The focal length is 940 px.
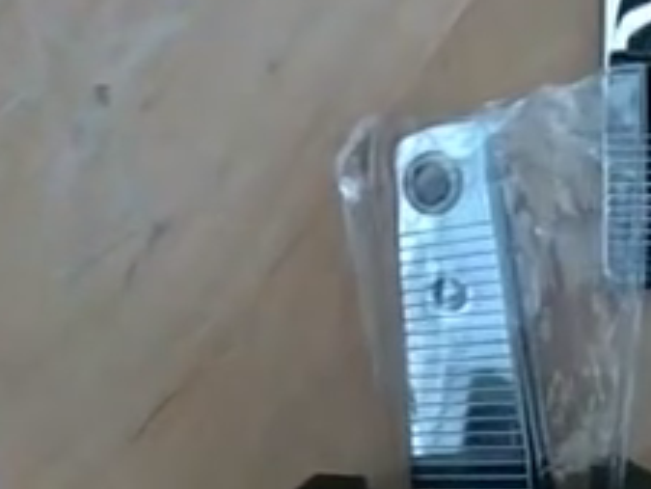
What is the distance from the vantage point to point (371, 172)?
10.0cm

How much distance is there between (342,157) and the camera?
0.329 feet

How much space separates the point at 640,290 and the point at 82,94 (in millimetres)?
61

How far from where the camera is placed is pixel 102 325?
0.341 ft

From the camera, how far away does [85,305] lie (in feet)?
0.340

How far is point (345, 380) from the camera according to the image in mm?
103

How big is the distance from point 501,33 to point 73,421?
0.063 m

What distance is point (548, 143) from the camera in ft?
0.296

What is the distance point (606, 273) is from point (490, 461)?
0.072 feet

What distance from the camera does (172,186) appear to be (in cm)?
10.2

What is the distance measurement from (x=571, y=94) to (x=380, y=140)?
0.020 m

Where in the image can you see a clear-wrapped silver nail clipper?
(473, 418)

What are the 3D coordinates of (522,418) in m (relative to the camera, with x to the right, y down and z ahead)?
(0.020, 0.017, 0.091)

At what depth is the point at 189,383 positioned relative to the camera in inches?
4.09

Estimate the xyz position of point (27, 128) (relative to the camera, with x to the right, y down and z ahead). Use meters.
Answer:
(-0.031, -0.012, 0.102)
